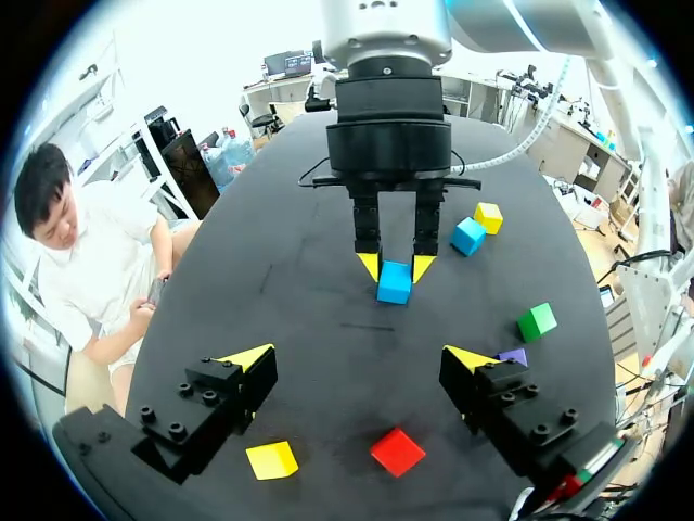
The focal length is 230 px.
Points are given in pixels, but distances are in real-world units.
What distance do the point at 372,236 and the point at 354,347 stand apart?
4.16 inches

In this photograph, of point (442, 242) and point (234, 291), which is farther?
point (442, 242)

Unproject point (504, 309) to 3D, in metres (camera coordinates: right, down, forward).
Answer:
(0.165, 0.050, 0.214)

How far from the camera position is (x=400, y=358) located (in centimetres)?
19.8

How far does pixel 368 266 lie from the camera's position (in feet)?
0.708

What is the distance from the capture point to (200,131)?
1496mm

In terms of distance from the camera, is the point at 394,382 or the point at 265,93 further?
the point at 265,93

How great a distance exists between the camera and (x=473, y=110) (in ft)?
6.687

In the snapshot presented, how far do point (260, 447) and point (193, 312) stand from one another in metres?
0.191

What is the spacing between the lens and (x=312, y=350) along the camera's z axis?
20.8 cm

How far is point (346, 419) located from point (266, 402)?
0.256 ft

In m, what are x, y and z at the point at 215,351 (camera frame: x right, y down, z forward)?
(-0.159, 0.096, 0.206)

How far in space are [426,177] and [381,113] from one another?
57 mm

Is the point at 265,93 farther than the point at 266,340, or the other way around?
the point at 265,93

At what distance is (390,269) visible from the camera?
221mm

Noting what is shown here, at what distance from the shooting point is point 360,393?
182 mm

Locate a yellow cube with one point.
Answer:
(272, 458)

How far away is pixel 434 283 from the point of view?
0.792 ft
